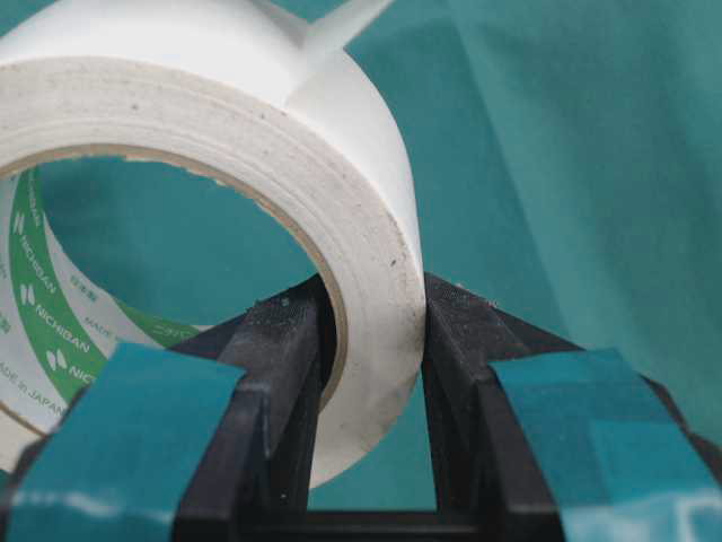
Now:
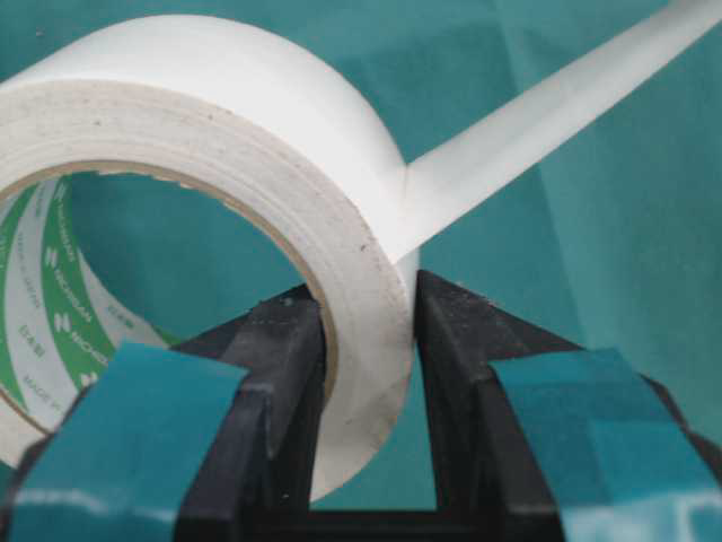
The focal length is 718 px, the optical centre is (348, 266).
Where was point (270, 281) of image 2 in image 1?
[250, 293]
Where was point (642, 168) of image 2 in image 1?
[606, 153]
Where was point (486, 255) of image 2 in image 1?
[459, 251]
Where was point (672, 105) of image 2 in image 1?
[631, 88]
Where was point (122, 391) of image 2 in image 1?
on the gripper
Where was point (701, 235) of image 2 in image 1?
[670, 215]
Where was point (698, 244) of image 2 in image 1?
[668, 224]
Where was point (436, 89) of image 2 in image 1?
[397, 92]
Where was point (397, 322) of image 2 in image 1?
moved
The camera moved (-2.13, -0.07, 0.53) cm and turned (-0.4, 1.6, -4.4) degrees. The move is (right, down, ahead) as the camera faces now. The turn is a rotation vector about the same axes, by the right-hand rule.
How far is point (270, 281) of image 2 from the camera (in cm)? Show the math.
Match in image 1: (250, 293)
Lens distortion: small
Without the rotation = (250, 293) rotated by (0.4, -1.6, 4.4) degrees = (228, 280)
Disparity in x = 228 - 270 = -42 px
Pixels from centre = 228 - 348 = -120 px
Depth = (focal length * move right - pixels from centre * move ahead) / disparity = (718 * (-2.13) - (-120) * 0.53) / (-42) = (-1529.34 - (-63.6)) / (-42) = -1465.74 / (-42) = 34.9 cm
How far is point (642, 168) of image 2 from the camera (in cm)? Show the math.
Match in image 1: (606, 153)
Lens distortion: small
Without the rotation = (606, 153) rotated by (0.4, -1.6, 4.4) degrees = (592, 168)
Disparity in x = 592 - 642 = -50 px
Pixels from centre = 592 - 348 = 244 px
Depth = (focal length * move right - pixels from centre * move ahead) / disparity = (718 * (-2.13) - 244 * 0.53) / (-50) = (-1529.34 - 129.32) / (-50) = -1658.66 / (-50) = 33.2 cm
